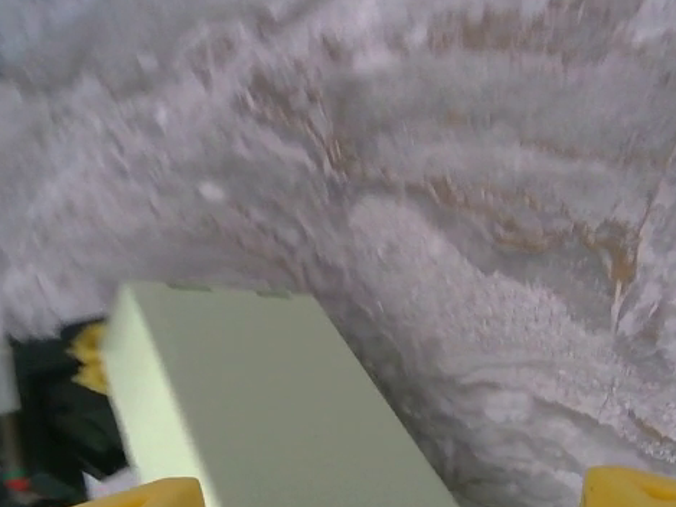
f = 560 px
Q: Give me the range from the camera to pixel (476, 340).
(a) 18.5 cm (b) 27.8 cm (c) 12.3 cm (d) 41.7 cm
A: (b)
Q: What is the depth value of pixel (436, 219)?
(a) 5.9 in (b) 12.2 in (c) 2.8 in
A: (b)
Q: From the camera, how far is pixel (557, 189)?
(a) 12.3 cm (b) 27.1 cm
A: (b)
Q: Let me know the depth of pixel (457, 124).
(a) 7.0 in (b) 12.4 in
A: (b)
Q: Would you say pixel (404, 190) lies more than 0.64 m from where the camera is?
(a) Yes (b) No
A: (b)
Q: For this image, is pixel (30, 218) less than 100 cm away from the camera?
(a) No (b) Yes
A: (b)
